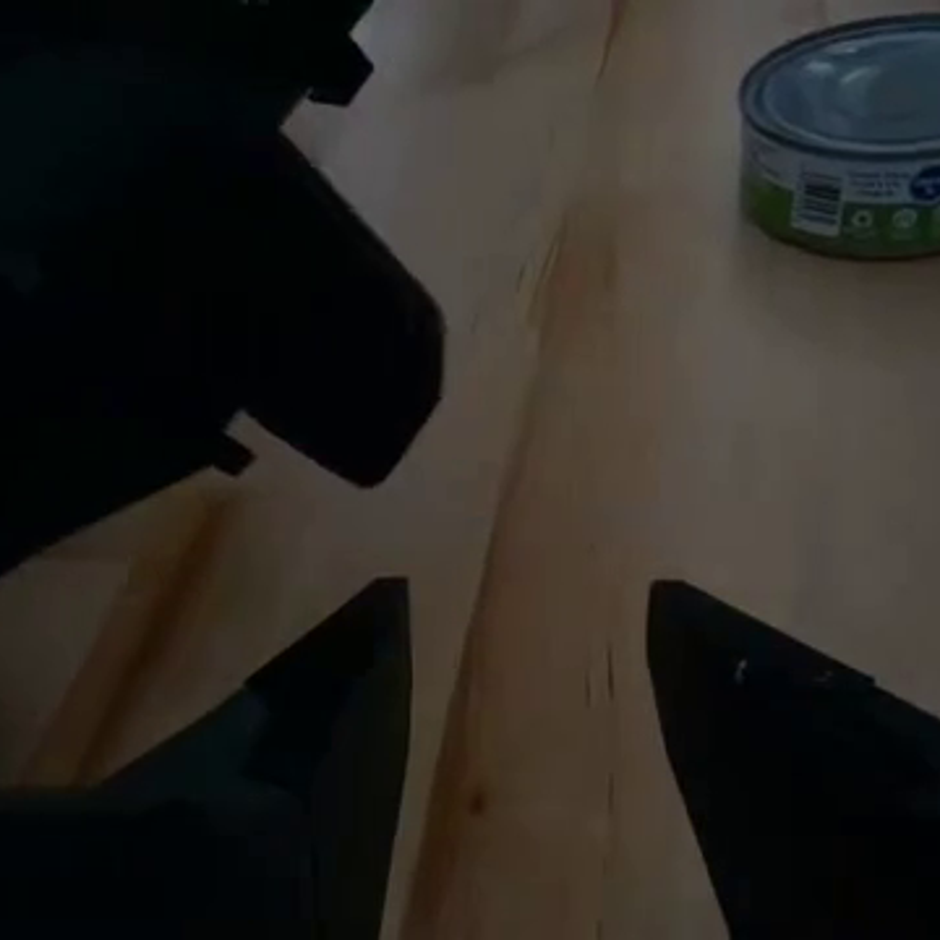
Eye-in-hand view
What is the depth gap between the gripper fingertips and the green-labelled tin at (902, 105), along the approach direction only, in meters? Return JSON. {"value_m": 0.152}
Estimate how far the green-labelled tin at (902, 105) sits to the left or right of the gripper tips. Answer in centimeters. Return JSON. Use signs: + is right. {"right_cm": 10.8}
